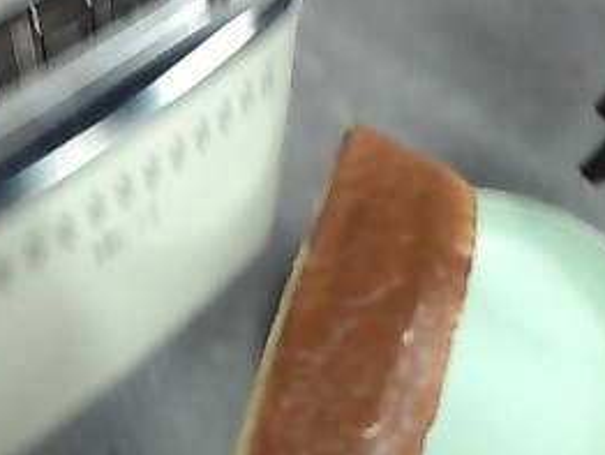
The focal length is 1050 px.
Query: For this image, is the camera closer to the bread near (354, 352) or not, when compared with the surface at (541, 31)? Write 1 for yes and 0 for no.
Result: 1
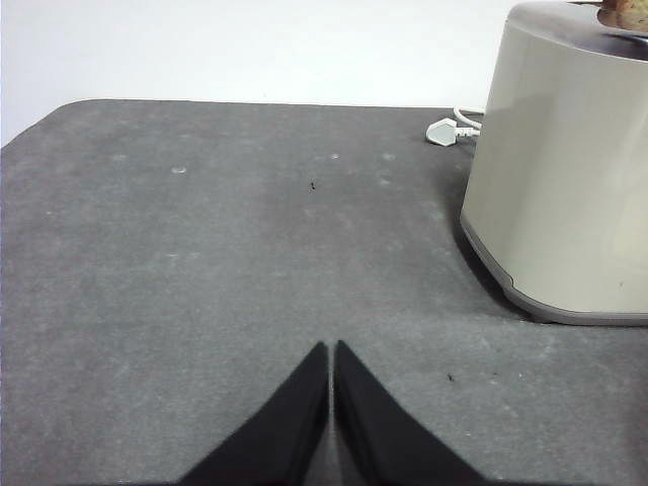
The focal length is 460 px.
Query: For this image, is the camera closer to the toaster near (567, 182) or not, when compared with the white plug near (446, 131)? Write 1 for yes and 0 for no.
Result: 1
